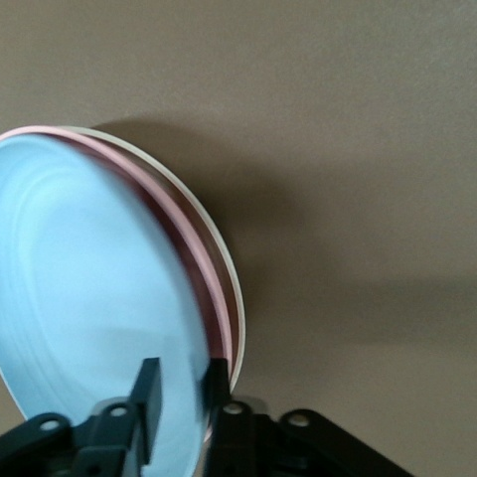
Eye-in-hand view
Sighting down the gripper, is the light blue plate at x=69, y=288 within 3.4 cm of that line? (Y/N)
N.
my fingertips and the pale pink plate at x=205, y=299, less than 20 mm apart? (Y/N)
N.
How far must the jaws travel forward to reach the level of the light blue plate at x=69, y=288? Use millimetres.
48
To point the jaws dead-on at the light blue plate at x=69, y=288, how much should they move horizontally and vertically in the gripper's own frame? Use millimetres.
left: 65, then up: 28
